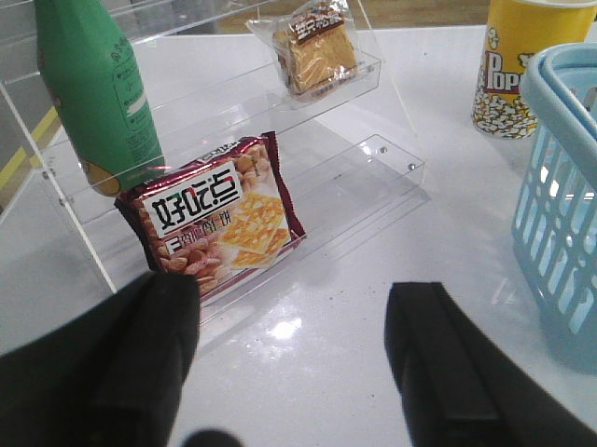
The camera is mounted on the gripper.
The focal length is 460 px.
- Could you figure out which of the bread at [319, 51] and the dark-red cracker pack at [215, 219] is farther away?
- It's the bread.
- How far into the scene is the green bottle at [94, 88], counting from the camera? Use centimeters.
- Maybe 32.0 cm.
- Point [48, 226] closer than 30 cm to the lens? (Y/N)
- N.
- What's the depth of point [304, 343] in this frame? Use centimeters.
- Maybe 39.1 cm.
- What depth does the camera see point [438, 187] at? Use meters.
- Close to 0.533 m.
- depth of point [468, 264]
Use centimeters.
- That's 44.9 cm.
